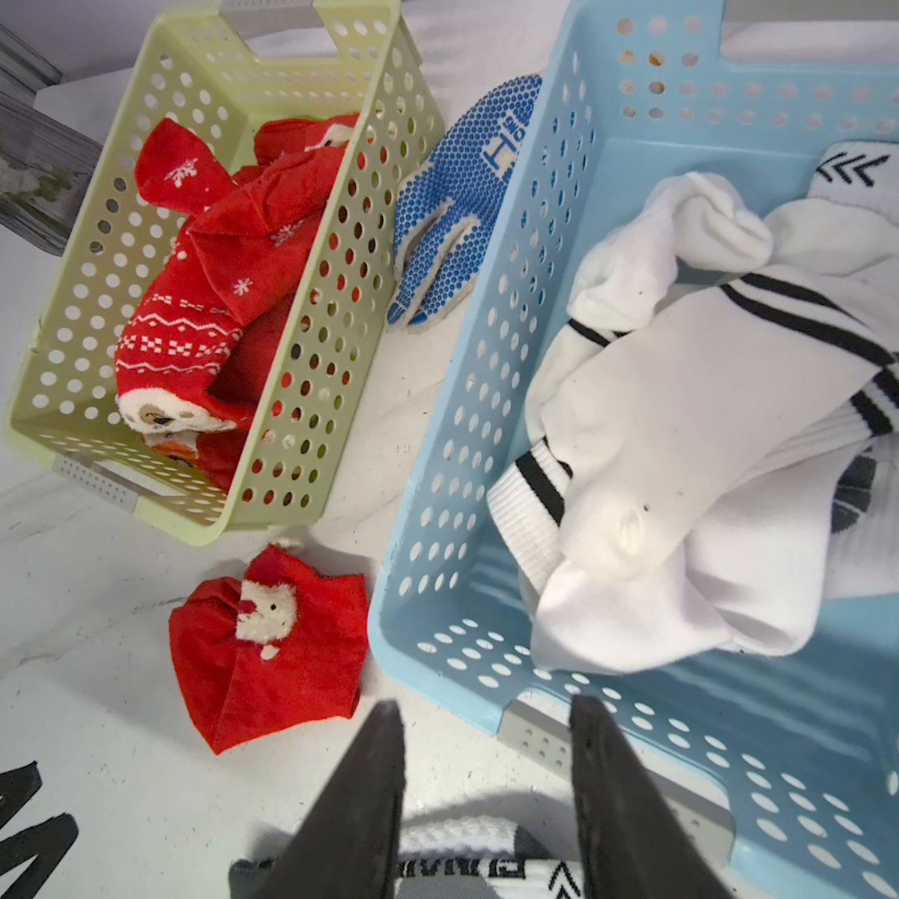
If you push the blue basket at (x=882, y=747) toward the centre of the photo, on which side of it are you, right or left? right
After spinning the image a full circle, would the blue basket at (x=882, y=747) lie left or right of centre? right
